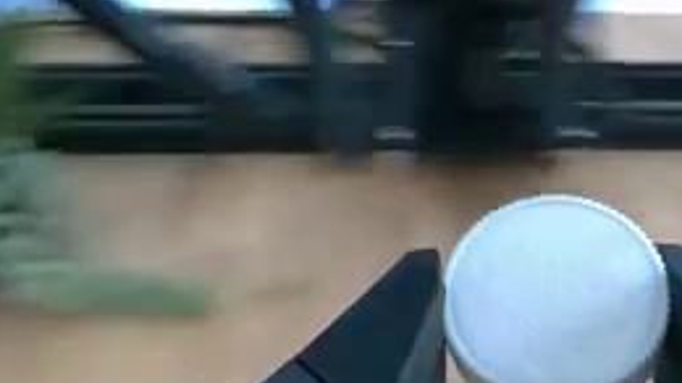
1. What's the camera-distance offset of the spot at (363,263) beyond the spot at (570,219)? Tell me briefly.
34.6 cm, approximately.
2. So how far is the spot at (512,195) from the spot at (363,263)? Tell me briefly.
About 9.9 cm, straight-line.
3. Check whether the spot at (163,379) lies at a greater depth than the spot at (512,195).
No
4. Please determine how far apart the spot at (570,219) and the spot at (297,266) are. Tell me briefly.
Looks like 35.2 cm.
